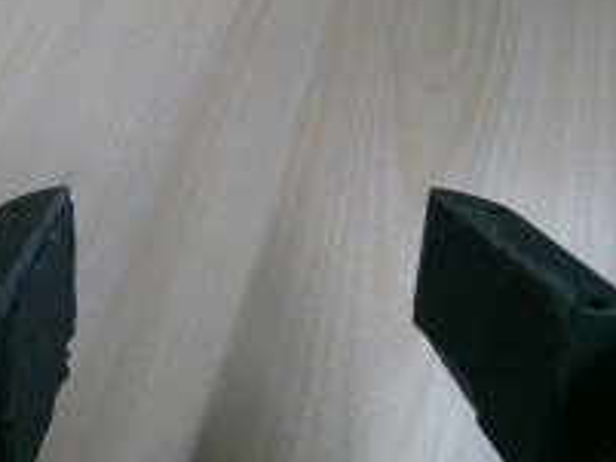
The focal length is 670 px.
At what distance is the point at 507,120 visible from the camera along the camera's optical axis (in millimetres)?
204

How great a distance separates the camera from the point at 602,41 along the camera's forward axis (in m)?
0.225

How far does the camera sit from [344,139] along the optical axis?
0.192 m

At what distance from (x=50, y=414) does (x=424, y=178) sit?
0.426ft

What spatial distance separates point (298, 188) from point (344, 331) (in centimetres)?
4.1

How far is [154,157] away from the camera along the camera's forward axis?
0.587ft

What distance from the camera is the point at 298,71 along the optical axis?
0.658 feet

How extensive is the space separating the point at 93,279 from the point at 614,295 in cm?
11.8

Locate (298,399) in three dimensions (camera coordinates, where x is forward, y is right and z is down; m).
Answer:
(0.156, -0.003, 0.038)

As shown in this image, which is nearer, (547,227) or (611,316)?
(611,316)

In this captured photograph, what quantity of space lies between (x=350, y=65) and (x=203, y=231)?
2.85 inches

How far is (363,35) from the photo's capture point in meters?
0.211

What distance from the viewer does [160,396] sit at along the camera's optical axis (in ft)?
0.493

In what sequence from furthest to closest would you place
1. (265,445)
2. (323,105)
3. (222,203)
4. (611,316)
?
(323,105) → (222,203) → (265,445) → (611,316)

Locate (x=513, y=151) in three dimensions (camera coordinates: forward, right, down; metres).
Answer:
(0.199, 0.056, -0.023)

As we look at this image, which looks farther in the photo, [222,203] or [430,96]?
[430,96]

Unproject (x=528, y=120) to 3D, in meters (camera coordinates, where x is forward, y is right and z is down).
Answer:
(0.205, 0.062, -0.032)

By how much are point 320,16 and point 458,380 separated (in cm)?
14.5

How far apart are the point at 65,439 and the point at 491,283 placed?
0.100m

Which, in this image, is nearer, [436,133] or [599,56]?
[436,133]

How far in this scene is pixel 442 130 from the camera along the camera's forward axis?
0.198m

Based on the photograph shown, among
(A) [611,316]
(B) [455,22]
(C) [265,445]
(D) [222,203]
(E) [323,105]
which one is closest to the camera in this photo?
(A) [611,316]

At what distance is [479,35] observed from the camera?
0.219m
